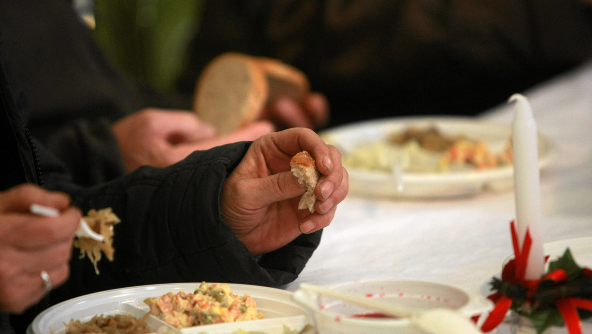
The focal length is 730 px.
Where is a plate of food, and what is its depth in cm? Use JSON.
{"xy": [428, 156], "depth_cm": 86.0}
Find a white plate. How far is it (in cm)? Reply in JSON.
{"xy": [429, 180], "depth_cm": 72.8}
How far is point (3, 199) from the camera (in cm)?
41.0
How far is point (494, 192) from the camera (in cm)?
75.7
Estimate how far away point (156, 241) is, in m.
0.528
